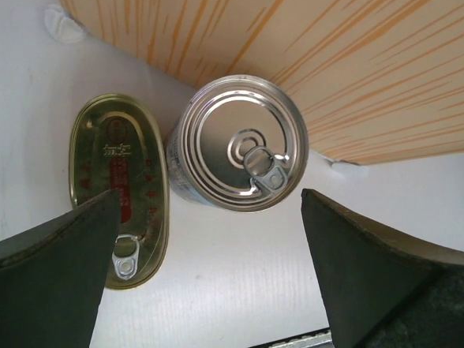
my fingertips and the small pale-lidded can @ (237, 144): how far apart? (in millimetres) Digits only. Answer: 50
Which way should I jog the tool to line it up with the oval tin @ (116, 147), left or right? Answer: left
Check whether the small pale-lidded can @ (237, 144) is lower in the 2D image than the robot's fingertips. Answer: no
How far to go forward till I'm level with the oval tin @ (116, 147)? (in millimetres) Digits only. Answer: 76
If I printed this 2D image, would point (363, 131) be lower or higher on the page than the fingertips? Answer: higher
